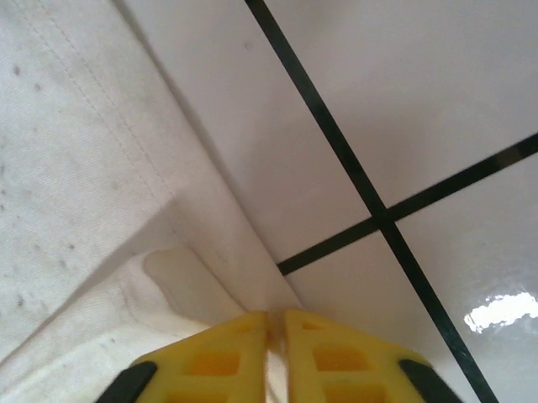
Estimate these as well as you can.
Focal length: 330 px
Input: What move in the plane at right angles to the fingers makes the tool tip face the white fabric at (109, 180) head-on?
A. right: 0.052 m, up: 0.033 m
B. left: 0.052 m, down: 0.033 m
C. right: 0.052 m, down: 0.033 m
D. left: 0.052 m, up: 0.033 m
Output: D
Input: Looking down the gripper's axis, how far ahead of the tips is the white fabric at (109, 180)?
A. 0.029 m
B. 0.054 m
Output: A
